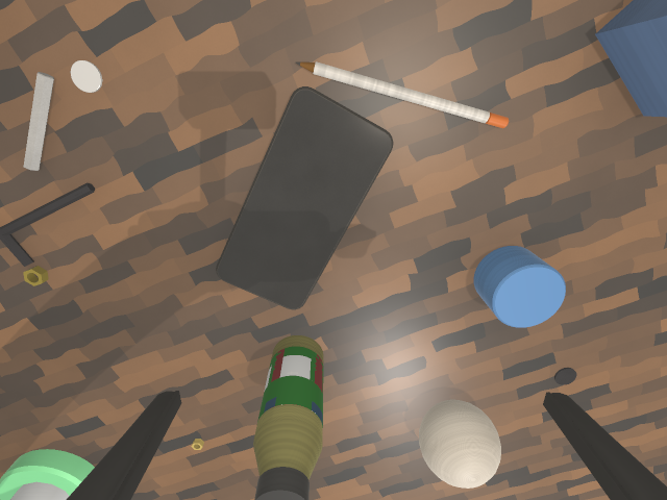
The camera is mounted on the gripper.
- the hex key sideways distance from gripper: 8.6 in to the left
- wrist cam up-down from the tool axis to the coin seen at 85,76: 3.9 in up
- the pen along-axis distance ahead of gripper: 6.4 in
- gripper approach offset of point 590,28: 6.7 in
